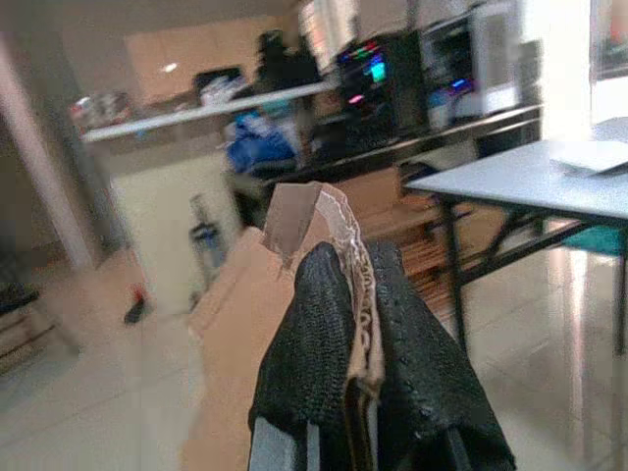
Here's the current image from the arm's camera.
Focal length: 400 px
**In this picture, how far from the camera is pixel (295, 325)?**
Approximately 7.0 cm

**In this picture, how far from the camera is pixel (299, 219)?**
Approximately 15.0 cm

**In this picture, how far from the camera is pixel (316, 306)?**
Approximately 7.1 cm

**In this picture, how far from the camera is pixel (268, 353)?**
Approximately 7.0 cm

